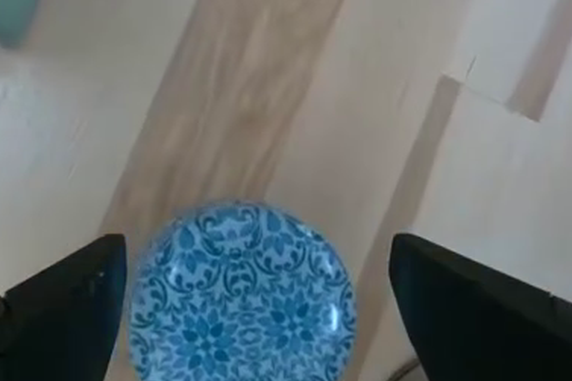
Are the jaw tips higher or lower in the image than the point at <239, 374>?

higher

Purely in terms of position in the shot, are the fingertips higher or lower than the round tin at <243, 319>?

higher

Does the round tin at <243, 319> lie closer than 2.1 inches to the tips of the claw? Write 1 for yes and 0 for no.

1

